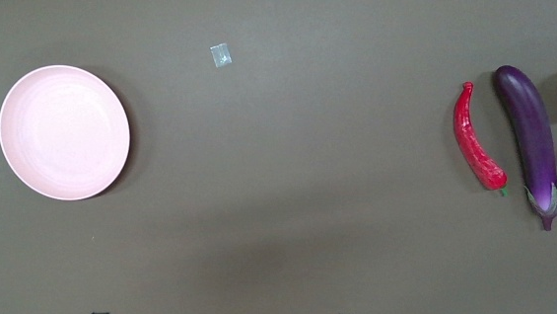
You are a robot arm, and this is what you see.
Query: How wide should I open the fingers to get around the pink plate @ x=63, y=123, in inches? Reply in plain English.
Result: Side to side, the width of the pink plate @ x=63, y=123 is about 7.9 inches.
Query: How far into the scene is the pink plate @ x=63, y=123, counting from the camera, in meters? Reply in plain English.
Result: The z-distance from the camera to the pink plate @ x=63, y=123 is 0.575 meters.
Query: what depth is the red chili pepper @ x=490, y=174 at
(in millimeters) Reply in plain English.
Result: The camera is separated from the red chili pepper @ x=490, y=174 by 543 millimeters.
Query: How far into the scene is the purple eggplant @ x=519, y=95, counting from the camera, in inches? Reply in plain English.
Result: The estimated depth of the purple eggplant @ x=519, y=95 from the camera is 20.2 inches.
